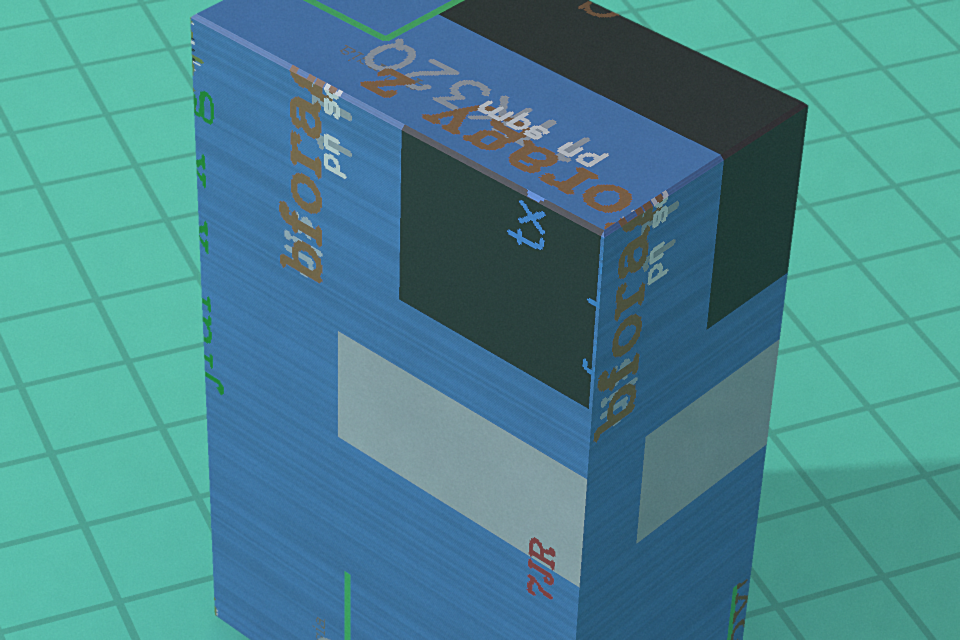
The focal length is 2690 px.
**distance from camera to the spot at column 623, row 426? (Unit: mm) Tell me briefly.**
476 mm from the camera.

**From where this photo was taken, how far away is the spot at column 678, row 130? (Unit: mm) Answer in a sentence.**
The depth is 468 mm.

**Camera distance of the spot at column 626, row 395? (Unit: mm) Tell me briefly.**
Roughly 472 mm from the viewpoint.

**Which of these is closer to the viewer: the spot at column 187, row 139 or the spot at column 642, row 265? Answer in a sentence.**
The spot at column 642, row 265 is closer.

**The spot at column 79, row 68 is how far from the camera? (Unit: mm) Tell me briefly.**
762 mm, roughly.

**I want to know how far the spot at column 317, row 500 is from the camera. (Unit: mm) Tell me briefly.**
537 mm or so.

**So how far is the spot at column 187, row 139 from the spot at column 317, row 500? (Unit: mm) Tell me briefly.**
Looks like 220 mm.

